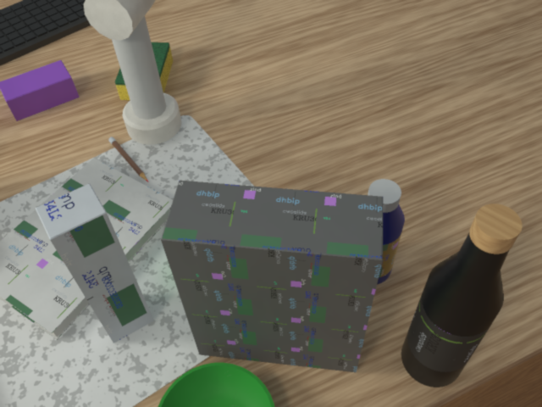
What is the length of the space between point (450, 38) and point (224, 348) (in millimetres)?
616

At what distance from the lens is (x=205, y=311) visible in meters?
0.482

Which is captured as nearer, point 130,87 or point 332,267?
point 332,267

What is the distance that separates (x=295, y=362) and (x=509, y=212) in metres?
0.265

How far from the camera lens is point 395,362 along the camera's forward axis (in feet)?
1.811

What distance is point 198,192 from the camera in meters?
0.424

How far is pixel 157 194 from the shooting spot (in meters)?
0.672

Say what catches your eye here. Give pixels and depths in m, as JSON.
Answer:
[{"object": "pencil", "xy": [127, 158], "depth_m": 0.725}, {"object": "book", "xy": [41, 267], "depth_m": 0.613}]

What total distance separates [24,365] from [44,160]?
0.945 ft

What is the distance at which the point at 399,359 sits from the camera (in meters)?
0.554

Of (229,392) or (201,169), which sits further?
(201,169)

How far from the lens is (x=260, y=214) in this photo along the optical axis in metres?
0.409

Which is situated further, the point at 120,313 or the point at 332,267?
the point at 120,313

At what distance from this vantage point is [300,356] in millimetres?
532

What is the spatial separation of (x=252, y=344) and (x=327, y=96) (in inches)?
16.14

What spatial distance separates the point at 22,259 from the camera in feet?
2.035

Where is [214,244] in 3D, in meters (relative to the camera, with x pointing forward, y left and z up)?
(0.395, 0.040, -0.029)

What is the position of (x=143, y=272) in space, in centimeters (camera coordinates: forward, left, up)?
(62.5, 14.4, -7.8)
